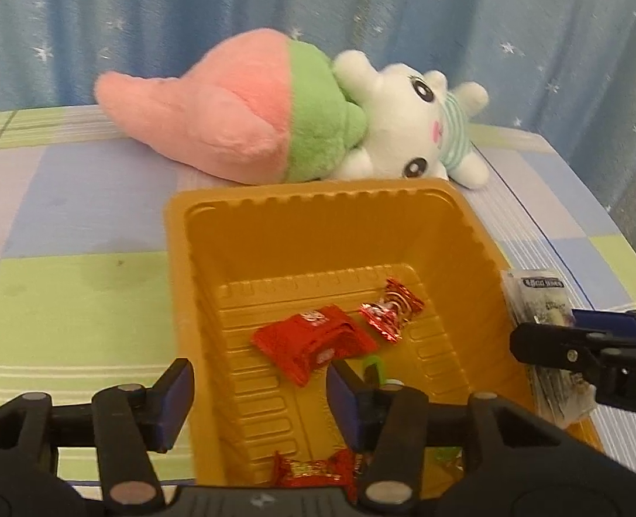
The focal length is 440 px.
<question>Tell me the distance from the viewpoint to the red packet located at (311, 340).
[A] 51.8 centimetres
[B] 25.7 centimetres</question>
<answer>[B] 25.7 centimetres</answer>
<question>Estimate depth: the white bunny plush located at (413, 126).
[A] 22.6 centimetres
[B] 36.6 centimetres</question>
<answer>[B] 36.6 centimetres</answer>
<question>From the camera, how far is the red foil candy located at (390, 310)?
[A] 14.3 centimetres
[B] 6.9 centimetres
[C] 29.5 centimetres
[D] 3.3 centimetres</question>
<answer>[C] 29.5 centimetres</answer>
<question>Range to the orange plastic tray located at (179, 266)?
[A] 12.0 centimetres
[B] 22.6 centimetres</question>
<answer>[B] 22.6 centimetres</answer>
<question>How far from the camera would you say pixel (229, 293) is?
[A] 64.9 centimetres
[B] 29.8 centimetres
[C] 13.7 centimetres
[D] 141.1 centimetres</question>
<answer>[B] 29.8 centimetres</answer>
<question>How far away from the viewer does the red wrapped candy located at (314, 471) sit?
[A] 21.2 centimetres
[B] 13.8 centimetres</question>
<answer>[A] 21.2 centimetres</answer>
<question>Quick one: depth of pixel (37, 18)?
[A] 12.1 centimetres
[B] 71.1 centimetres
[C] 39.3 centimetres
[D] 21.8 centimetres</question>
<answer>[C] 39.3 centimetres</answer>
